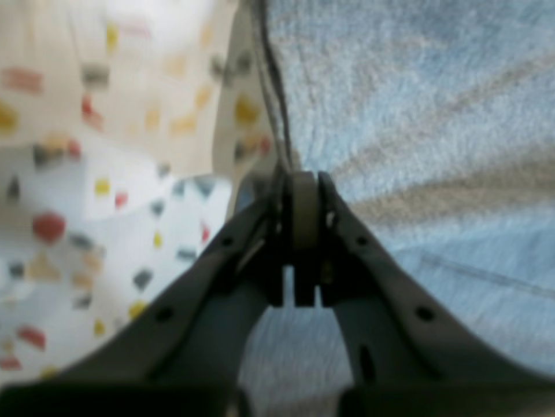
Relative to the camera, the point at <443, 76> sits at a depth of 0.158 m.
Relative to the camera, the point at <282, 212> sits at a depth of 0.105 m.
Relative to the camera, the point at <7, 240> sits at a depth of 0.149 m.
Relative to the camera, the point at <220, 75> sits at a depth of 0.148 m.
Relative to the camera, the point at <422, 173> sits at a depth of 0.170 m.
